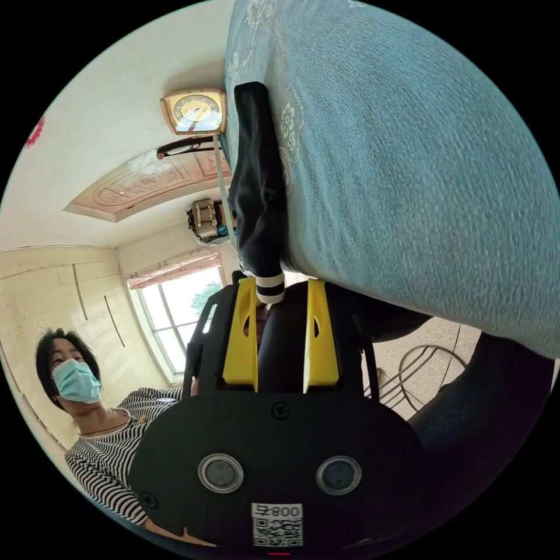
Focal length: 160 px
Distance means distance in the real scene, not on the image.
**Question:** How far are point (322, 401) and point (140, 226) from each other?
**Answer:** 3.3 metres

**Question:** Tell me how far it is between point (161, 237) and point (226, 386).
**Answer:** 3.6 metres

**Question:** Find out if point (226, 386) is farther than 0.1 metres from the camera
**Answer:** nope

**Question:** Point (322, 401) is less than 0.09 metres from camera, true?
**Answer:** yep

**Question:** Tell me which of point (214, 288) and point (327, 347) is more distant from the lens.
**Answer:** point (214, 288)

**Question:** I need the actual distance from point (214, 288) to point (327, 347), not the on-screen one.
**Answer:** 3.5 metres

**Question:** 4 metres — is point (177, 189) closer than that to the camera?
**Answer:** yep

